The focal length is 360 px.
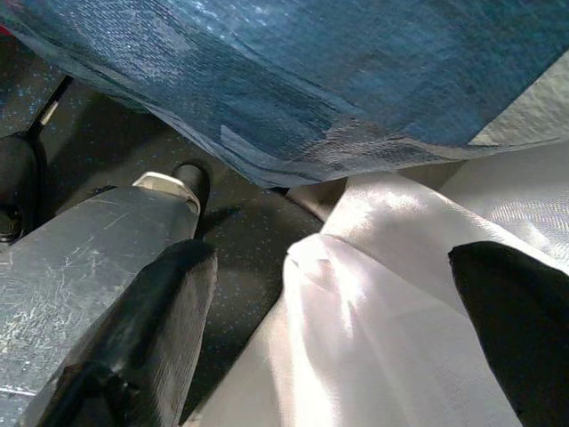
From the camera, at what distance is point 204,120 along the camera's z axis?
198 millimetres

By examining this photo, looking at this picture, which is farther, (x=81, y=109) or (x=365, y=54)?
(x=81, y=109)

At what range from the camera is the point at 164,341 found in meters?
0.064

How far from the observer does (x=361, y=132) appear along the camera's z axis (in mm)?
150

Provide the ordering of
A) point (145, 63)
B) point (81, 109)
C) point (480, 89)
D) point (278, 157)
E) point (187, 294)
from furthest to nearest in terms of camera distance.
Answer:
point (81, 109) > point (278, 157) > point (145, 63) > point (480, 89) > point (187, 294)

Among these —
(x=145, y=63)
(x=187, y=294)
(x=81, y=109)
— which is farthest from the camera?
(x=81, y=109)

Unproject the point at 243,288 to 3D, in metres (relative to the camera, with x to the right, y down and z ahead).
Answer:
(-0.074, 0.141, 0.640)

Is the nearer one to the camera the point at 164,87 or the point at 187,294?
the point at 187,294

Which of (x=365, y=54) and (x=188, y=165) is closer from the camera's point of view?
(x=365, y=54)

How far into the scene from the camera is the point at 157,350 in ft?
0.202

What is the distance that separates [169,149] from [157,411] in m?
0.550

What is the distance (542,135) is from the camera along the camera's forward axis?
0.364 feet

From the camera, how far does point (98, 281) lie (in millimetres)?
116

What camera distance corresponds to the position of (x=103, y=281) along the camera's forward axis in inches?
4.62

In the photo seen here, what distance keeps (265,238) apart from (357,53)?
0.531 meters

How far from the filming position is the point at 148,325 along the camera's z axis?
0.062 m

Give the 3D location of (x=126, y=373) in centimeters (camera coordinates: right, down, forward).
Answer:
(-2.5, 2.5, 5.6)

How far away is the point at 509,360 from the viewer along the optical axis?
0.078m

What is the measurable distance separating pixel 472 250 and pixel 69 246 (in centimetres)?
12.9

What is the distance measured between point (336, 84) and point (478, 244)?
2.58 inches

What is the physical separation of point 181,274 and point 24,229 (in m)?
0.590

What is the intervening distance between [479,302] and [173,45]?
13.2 centimetres

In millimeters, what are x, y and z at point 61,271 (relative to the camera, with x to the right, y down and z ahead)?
(-71, 20, 115)
